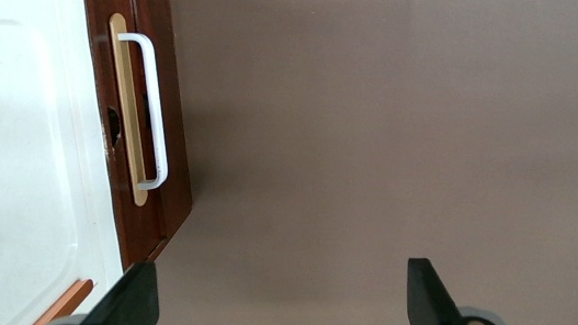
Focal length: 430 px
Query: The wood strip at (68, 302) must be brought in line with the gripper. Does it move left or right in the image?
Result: right
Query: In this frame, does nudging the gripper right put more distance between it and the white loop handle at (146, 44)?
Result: yes
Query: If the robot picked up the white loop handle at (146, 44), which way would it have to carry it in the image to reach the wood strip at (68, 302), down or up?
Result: down
